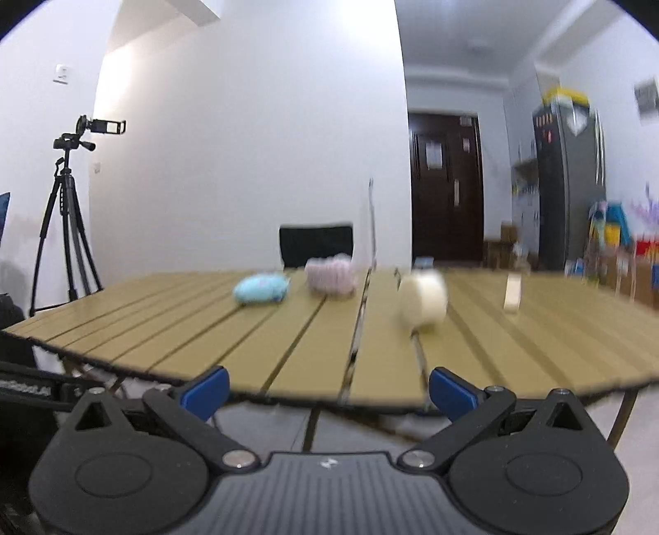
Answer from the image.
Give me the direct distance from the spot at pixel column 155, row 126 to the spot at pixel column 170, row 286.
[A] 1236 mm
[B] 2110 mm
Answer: [B] 2110 mm
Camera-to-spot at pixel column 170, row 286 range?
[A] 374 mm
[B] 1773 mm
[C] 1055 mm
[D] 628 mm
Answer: [D] 628 mm
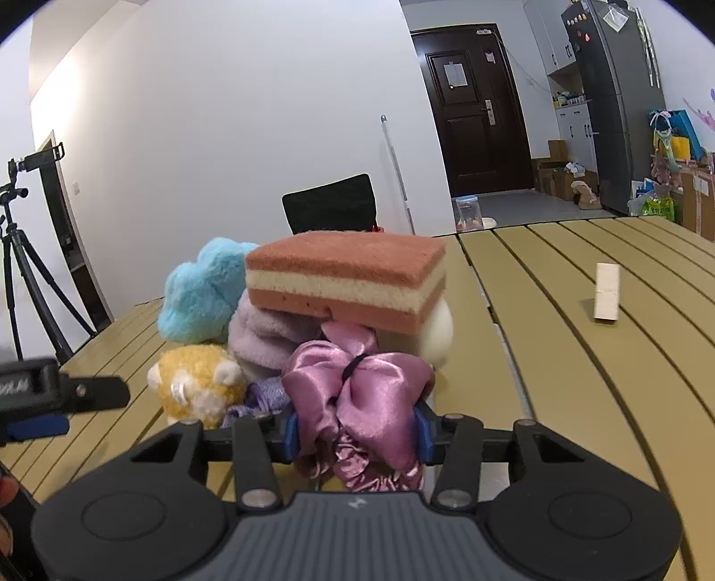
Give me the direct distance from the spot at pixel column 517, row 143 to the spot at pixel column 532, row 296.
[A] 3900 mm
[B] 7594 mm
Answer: [A] 3900 mm
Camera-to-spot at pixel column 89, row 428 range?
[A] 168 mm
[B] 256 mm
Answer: [B] 256 mm
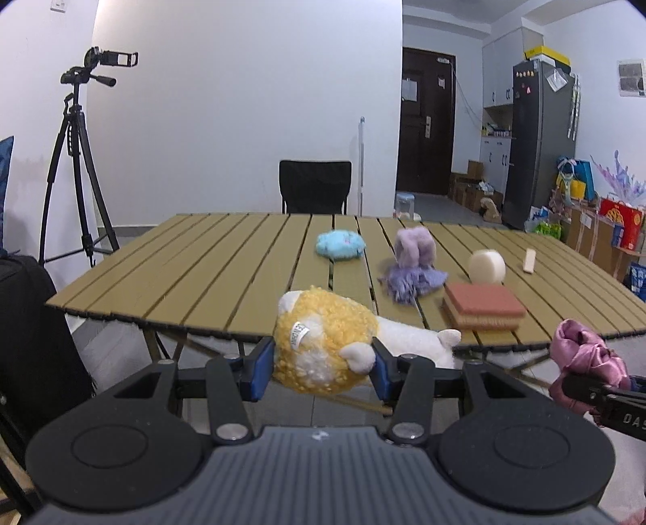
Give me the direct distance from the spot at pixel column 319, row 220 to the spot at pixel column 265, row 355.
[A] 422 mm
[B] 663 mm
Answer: [B] 663 mm
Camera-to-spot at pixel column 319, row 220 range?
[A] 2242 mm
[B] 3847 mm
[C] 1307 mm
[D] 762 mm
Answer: [D] 762 mm
